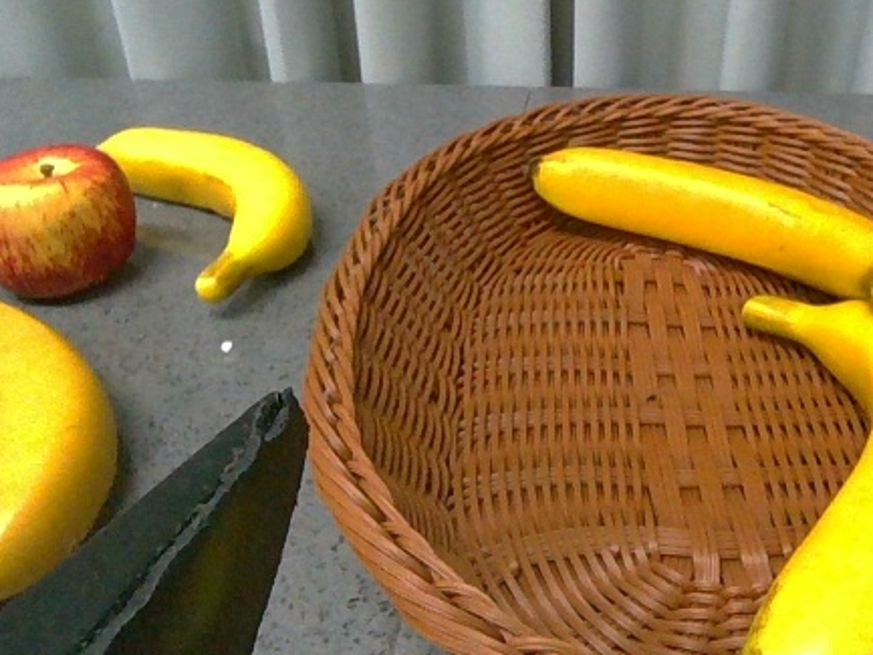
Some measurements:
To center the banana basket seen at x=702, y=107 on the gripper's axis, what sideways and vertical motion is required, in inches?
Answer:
It's 3 inches to the right and 4 inches down.
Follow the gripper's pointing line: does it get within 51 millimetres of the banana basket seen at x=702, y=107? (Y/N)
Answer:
N
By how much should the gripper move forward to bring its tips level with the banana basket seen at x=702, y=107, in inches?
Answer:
13 inches ahead.
